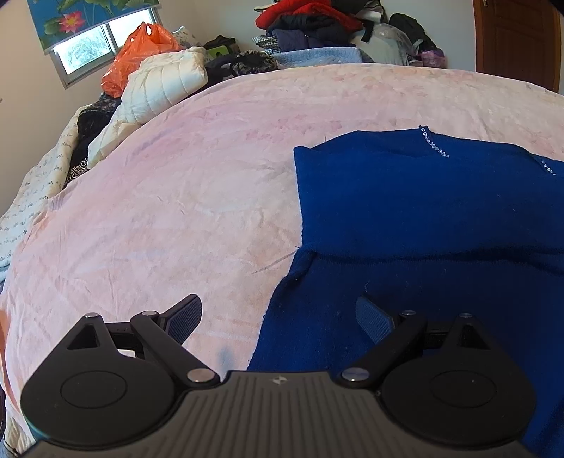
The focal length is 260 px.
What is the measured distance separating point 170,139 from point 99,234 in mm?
238

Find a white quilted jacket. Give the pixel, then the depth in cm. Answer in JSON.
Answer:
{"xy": [158, 84], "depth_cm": 62.0}

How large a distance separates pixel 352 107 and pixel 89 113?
2.993 feet

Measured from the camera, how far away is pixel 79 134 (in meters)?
0.717

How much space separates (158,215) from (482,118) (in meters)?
0.481

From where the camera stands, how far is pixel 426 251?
172 mm

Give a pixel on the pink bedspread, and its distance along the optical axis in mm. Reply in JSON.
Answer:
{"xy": [194, 211], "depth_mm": 274}

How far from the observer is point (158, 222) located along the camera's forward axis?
0.909ft

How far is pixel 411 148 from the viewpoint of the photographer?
0.847ft

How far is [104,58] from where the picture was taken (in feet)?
4.637

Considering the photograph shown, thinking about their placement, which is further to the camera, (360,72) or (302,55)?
(302,55)

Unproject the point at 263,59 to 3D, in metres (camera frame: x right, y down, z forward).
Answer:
(-0.048, -0.540, 0.688)

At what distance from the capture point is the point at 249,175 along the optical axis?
29.4 centimetres

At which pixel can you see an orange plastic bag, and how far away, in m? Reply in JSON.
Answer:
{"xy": [140, 53], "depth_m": 0.752}

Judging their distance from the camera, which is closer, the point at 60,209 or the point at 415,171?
the point at 415,171

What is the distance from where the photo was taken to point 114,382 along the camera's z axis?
0.163 feet

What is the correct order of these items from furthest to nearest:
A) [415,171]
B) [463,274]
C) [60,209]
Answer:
[60,209]
[415,171]
[463,274]

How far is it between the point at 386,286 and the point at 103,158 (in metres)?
0.767

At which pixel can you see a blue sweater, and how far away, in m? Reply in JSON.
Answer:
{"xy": [423, 211], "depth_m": 0.197}

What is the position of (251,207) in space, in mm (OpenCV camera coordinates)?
(-27, -26, 258)

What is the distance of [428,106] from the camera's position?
1.092 ft
